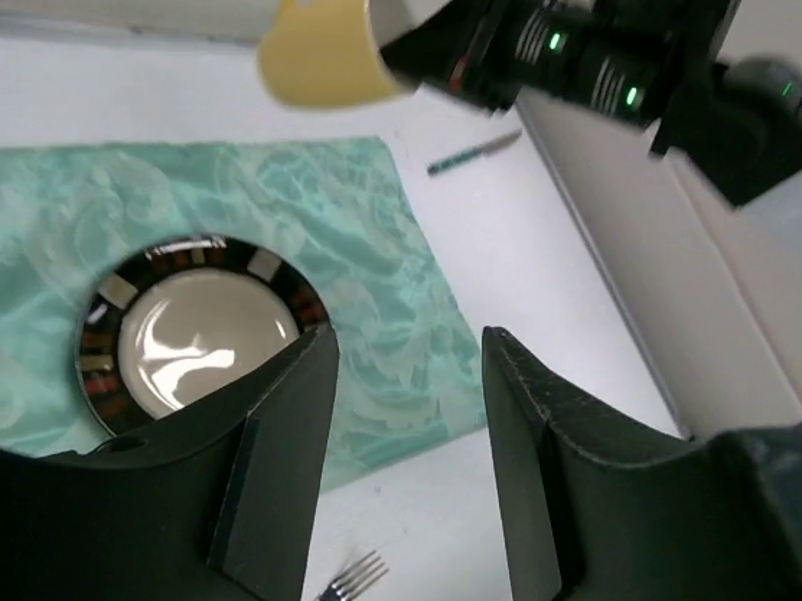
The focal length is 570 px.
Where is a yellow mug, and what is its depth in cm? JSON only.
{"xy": [319, 61], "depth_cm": 37.9}
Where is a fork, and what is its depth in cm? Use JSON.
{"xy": [368, 570], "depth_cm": 50.5}
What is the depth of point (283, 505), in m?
0.10
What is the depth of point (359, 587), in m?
0.50
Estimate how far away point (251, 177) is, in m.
0.61
